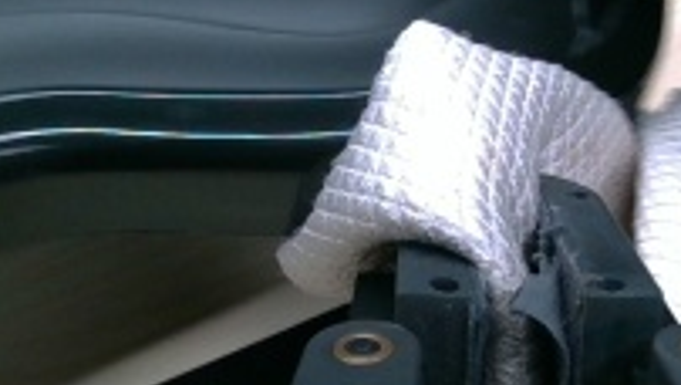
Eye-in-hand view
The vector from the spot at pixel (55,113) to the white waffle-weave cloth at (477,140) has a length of 6.4 centimeters.
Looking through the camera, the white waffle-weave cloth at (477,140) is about 9.0 centimeters away.
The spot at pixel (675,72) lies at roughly 29.3 centimeters from the camera.
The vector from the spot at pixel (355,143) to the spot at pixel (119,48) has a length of 5.2 centimeters.
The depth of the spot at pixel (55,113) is 11.5 centimeters.
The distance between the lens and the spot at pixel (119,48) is 12.6 centimeters.
